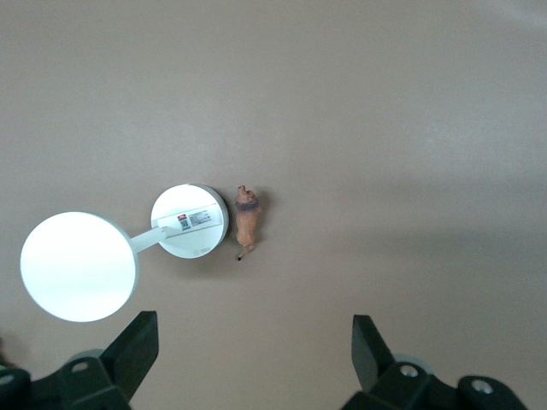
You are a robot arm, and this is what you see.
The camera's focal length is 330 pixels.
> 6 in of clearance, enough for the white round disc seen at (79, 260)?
yep
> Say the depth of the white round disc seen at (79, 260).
~13 in
